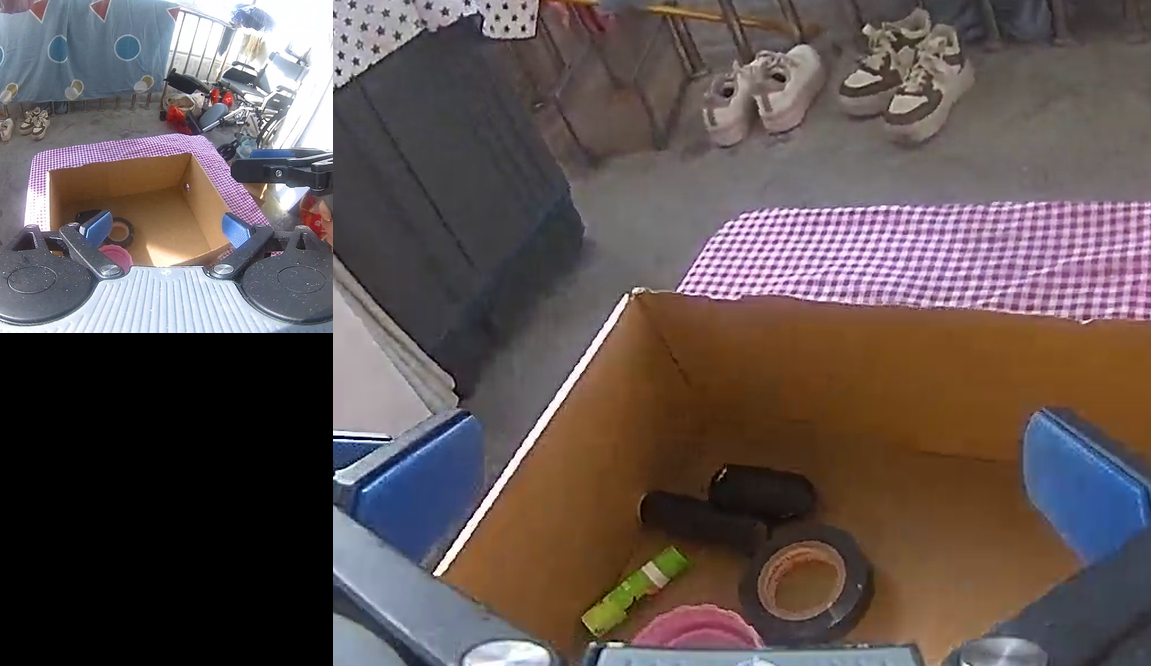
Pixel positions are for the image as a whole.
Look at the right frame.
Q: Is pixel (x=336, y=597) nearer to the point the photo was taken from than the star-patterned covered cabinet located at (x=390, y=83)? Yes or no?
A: yes
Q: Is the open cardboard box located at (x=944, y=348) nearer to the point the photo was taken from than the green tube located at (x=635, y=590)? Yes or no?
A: yes
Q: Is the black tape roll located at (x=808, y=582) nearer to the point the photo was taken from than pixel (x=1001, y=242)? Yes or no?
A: yes
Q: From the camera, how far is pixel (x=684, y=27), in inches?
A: roughly 71.1in
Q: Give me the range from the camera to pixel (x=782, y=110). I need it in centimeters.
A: roughly 156.6cm
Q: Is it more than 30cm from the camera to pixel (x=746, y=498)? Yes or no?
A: yes
